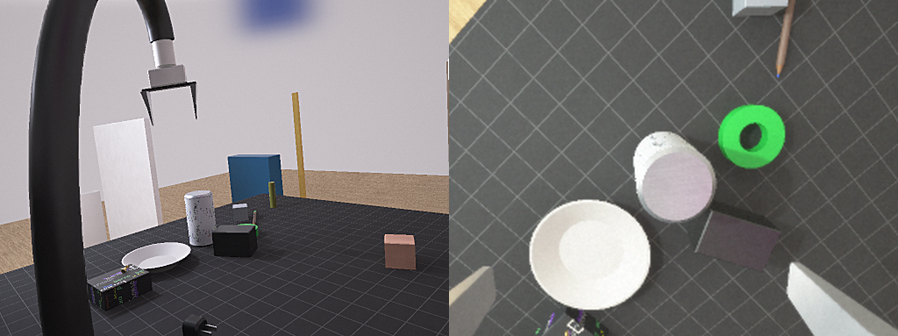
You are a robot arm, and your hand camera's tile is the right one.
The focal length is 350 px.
Out of the can and the block seen at 734,236, the TCP is closer to the can.
The forward offset of the plate from the gripper's fingertips along the approach axis is 285 millimetres.
To center on the roll of tape, the arm must translate right.
Relative to the jaws, the side-to-side position of the plate is 62 millimetres to the left.
The roll of tape lies ahead of the gripper tips, along the gripper axis, by 276 millimetres.
Aligning the fingers with the roll of tape, as seen in the wrist camera, takes a vertical move of 10 millimetres up.
